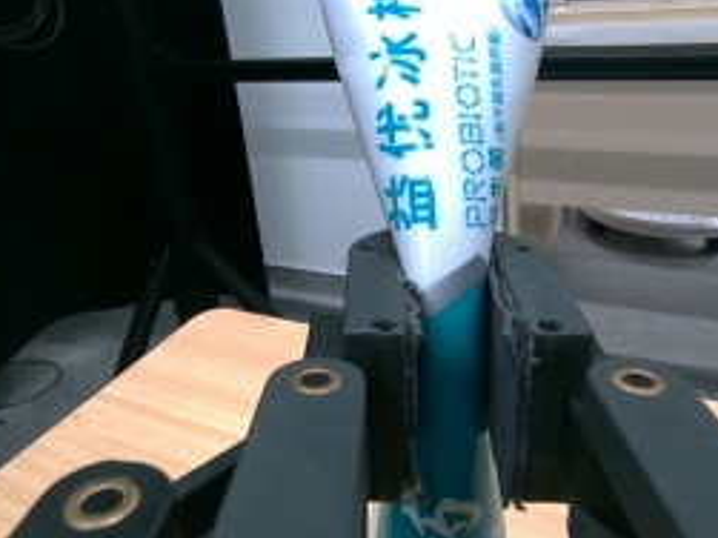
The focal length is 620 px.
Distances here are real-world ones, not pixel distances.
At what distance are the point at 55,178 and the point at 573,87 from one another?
115.8 cm

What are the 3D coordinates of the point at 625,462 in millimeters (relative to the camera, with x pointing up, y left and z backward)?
(-19, -26, -60)

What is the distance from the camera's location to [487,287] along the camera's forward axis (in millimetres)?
93

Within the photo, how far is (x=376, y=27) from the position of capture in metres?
0.09

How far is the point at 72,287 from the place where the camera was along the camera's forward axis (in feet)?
5.06

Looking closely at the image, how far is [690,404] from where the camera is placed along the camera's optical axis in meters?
0.07

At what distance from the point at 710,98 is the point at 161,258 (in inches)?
49.69

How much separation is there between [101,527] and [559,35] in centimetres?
121.9

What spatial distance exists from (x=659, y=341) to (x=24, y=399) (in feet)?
5.09

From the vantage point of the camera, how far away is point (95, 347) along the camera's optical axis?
176.3cm

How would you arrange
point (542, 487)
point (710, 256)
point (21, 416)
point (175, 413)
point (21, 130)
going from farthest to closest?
point (710, 256) → point (21, 416) → point (21, 130) → point (175, 413) → point (542, 487)

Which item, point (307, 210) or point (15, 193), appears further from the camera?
point (307, 210)

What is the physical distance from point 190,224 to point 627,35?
1.04 meters

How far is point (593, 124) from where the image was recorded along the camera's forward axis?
50.25 inches

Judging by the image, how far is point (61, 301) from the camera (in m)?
1.53

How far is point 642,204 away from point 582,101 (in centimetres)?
26.4

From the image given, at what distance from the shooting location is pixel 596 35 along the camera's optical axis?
3.518 ft

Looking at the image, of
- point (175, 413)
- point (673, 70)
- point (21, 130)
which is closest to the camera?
point (175, 413)

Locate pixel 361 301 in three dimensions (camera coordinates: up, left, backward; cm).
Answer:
(-0.4, -0.1, -8.3)

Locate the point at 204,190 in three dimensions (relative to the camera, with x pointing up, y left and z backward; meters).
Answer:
(0.197, 0.382, -1.558)

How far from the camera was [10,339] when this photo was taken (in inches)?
56.89

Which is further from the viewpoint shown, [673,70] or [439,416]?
[673,70]

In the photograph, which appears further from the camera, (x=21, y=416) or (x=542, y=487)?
(x=21, y=416)
